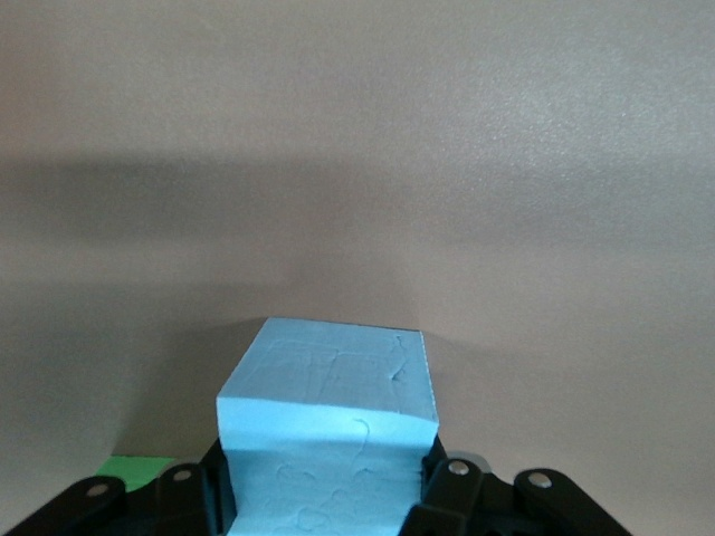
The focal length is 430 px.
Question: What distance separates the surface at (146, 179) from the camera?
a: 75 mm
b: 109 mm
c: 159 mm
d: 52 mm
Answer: c: 159 mm

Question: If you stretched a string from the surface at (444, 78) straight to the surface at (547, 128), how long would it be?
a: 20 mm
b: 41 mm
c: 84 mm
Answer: b: 41 mm

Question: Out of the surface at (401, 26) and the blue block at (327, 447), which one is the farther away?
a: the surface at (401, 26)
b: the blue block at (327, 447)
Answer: a: the surface at (401, 26)

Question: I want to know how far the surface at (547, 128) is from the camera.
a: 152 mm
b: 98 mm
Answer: a: 152 mm

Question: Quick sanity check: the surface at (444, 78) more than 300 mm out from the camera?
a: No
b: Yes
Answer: a: No

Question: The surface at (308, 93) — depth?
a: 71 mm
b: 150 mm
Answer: b: 150 mm

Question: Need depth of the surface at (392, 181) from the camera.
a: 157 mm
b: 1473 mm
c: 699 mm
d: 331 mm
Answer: a: 157 mm

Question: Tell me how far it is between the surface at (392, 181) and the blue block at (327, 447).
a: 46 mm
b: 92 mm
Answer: b: 92 mm

